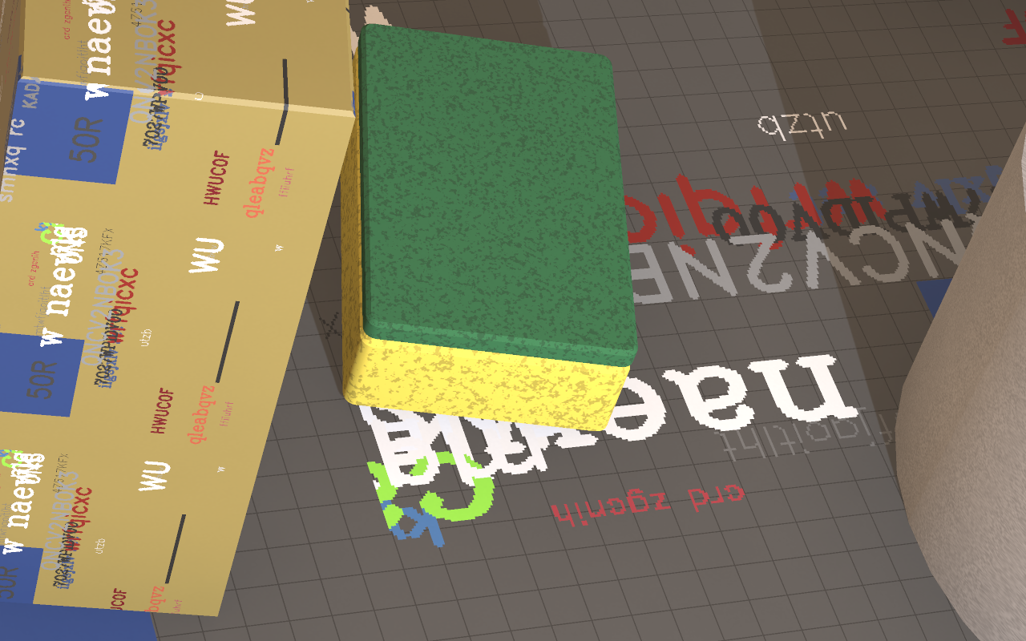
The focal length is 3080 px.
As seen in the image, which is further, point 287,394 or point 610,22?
point 610,22

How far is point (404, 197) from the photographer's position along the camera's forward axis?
717 millimetres

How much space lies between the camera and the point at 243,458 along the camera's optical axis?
0.624 metres

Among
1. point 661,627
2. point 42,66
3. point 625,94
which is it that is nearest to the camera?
point 42,66

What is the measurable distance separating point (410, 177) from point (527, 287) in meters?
0.040

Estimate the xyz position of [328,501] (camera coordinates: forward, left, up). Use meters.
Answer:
(0.694, 0.042, -0.041)

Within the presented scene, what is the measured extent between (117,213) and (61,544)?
0.104m

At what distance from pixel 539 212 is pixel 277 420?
0.079 metres

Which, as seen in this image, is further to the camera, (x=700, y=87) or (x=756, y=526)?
(x=700, y=87)

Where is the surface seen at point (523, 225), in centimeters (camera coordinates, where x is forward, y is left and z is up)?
(72.0, -0.2, 2.2)

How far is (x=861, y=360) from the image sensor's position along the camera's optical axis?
76.0 cm

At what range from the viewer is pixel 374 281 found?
698mm

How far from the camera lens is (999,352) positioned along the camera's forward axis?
68.0 cm

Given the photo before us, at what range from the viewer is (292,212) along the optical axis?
0.568 metres

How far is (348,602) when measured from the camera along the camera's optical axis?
67.7cm

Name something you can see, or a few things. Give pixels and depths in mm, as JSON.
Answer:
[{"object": "sponge", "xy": [484, 231], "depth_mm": 716}]

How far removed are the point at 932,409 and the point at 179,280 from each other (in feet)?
0.699

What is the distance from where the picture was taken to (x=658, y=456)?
725 millimetres
